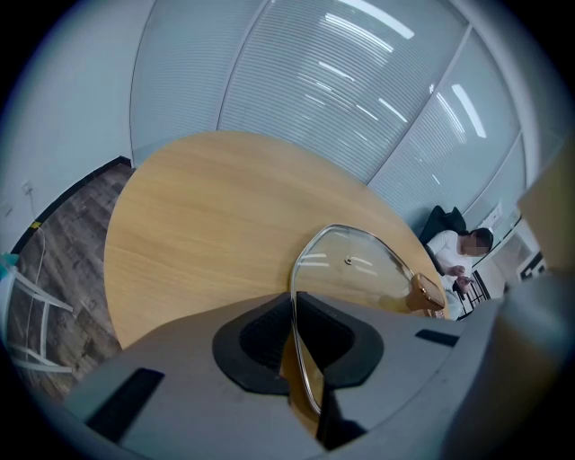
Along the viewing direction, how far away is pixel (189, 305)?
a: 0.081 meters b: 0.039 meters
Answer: a
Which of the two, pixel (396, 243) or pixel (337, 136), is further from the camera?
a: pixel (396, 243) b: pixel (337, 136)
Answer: b
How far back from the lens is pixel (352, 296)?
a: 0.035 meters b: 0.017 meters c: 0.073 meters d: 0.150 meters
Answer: d
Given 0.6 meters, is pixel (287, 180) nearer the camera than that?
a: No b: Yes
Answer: b
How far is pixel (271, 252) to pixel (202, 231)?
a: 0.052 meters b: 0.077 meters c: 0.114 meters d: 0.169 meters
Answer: b
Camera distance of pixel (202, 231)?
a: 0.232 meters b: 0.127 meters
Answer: b
